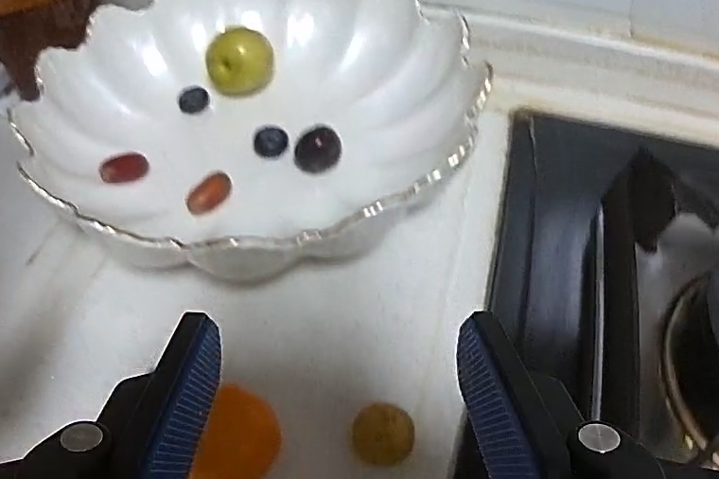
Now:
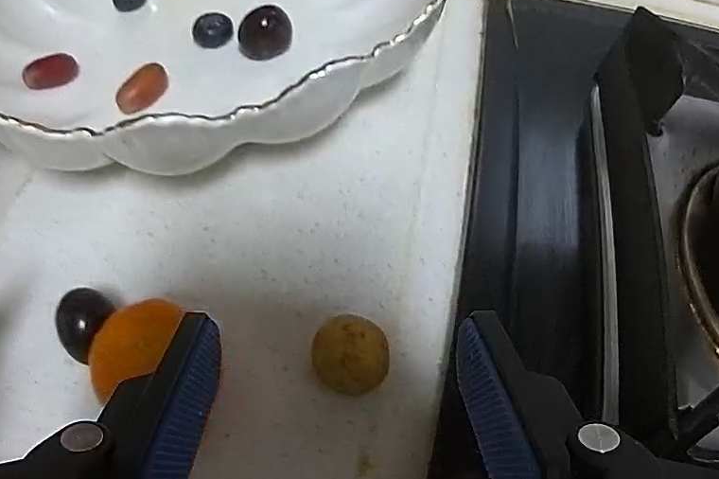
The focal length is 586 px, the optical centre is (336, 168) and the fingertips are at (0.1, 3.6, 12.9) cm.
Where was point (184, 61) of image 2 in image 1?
[245, 169]
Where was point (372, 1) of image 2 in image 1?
[411, 123]
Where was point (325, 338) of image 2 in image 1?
[363, 420]
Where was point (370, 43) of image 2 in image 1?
[410, 170]
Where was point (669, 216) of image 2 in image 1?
[655, 323]
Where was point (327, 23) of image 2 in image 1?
[371, 142]
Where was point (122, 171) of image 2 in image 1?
[191, 270]
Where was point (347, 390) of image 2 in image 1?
[378, 462]
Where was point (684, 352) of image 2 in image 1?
[658, 439]
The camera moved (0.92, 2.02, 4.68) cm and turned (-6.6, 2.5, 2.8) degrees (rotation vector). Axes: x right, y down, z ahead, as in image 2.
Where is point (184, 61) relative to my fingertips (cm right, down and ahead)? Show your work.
Match in image 1: (245, 169)
Lens distortion: too large to triangulate
Depth ≈ 30.1 cm
Right of the camera ≈ -8.1 cm
Down from the camera ≈ -5.7 cm
From the fingertips = (right, down, depth) - fingertips = (-8.1, -5.7, 30.1) - (0.1, 3.6, 12.9) = (-8.2, -9.3, 17.2) cm
Between the fingers? no
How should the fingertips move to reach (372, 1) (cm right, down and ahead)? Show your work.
Match in image 1: (411, 123)
Lens distortion: too large to triangulate
Depth ≈ 31.6 cm
Right of the camera ≈ 2.0 cm
Down from the camera ≈ -9.3 cm
From the fingertips = (right, down, depth) - fingertips = (2.0, -9.3, 31.6) - (0.1, 3.6, 12.9) = (1.9, -12.9, 18.7) cm
Between the fingers? no
